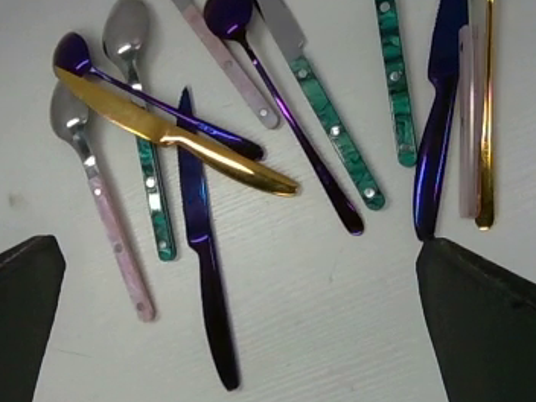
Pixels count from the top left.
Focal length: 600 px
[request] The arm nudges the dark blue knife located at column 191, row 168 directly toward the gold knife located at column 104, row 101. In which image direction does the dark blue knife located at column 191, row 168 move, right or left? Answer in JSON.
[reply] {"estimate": "left"}
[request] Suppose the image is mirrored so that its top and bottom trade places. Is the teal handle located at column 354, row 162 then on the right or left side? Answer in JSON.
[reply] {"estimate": "right"}
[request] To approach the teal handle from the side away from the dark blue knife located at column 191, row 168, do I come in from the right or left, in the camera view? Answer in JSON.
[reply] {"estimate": "right"}
